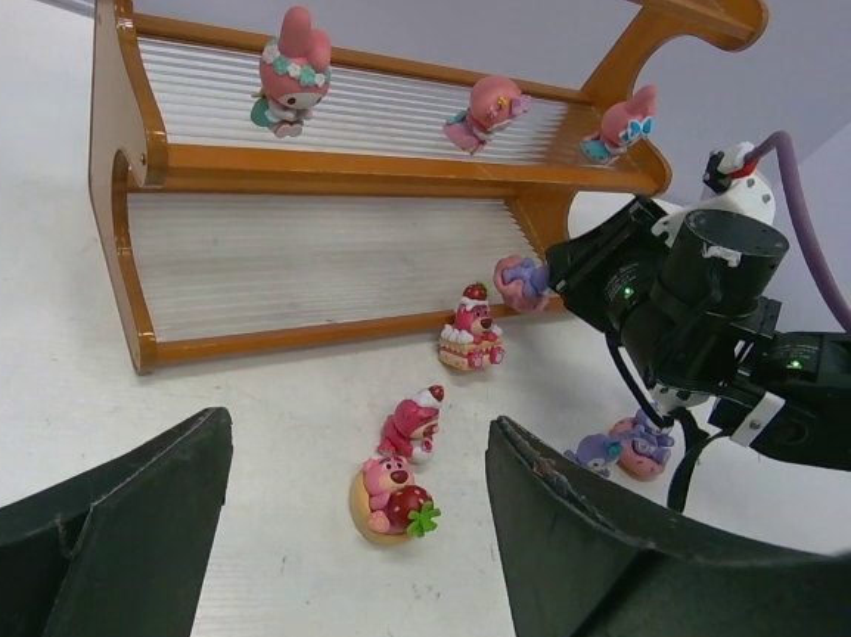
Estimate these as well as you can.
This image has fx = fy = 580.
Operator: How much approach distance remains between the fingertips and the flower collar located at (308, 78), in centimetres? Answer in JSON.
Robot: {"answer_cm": 25.5}
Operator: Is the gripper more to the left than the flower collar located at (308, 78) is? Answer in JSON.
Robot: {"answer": false}
